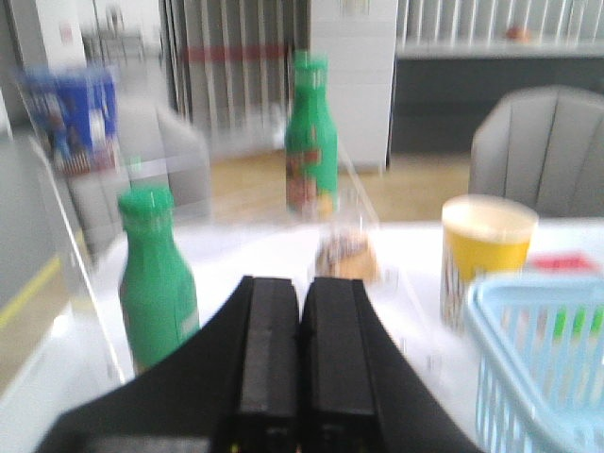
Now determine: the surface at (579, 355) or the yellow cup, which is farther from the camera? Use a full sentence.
Out of the surface at (579, 355) and the yellow cup, the one further from the camera is the yellow cup.
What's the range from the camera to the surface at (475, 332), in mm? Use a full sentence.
In camera coordinates, the surface at (475, 332) has a depth of 407 mm.
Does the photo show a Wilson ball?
No
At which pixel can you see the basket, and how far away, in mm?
(538, 369), 500 mm
